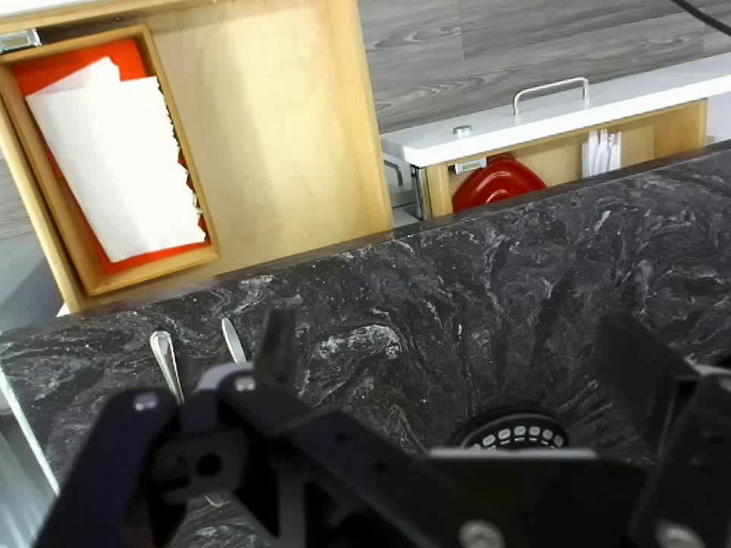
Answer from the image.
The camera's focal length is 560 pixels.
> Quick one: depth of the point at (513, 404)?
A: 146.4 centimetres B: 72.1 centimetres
B
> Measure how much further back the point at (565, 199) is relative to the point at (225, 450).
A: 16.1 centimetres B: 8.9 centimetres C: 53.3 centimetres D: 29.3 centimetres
C
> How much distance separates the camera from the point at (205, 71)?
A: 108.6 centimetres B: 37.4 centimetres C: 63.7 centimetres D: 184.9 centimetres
C
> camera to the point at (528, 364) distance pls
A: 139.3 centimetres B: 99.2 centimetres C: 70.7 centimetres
C
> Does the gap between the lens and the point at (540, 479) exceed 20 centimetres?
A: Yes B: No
B
